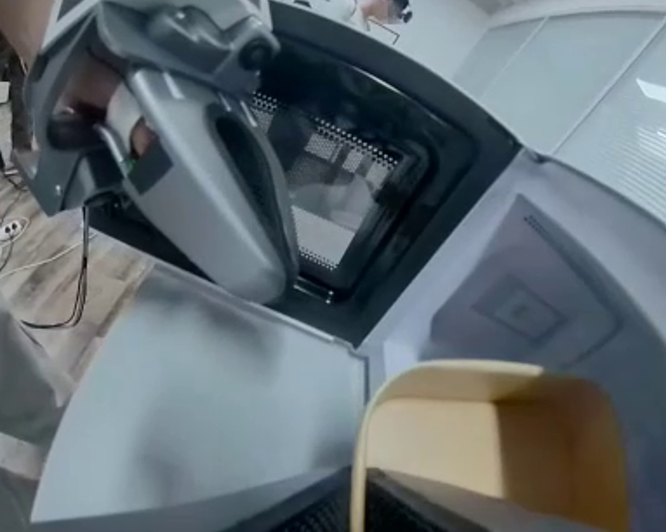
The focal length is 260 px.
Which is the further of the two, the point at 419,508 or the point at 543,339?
the point at 543,339

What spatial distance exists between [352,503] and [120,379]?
19.8 cm

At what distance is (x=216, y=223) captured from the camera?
0.093m

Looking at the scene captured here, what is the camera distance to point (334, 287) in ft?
0.829

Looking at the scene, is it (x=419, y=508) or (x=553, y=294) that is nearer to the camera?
(x=419, y=508)

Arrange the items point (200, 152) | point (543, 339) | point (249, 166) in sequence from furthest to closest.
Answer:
point (543, 339)
point (249, 166)
point (200, 152)

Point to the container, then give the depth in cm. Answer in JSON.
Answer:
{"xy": [519, 447], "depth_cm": 10.7}

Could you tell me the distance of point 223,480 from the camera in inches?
5.47

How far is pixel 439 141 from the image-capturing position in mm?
165

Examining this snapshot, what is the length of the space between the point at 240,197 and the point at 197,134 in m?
0.028

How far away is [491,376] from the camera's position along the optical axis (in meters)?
0.110

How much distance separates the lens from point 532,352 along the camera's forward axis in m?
0.275

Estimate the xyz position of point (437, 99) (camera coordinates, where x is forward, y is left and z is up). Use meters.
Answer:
(0.151, -0.060, 0.106)

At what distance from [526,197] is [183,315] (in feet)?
0.966

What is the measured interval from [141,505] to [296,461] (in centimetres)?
11.8

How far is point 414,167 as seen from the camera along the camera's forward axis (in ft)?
0.605

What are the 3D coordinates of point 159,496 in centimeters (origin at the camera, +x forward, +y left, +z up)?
(11.5, 12.3, -14.1)

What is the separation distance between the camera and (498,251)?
18.2cm
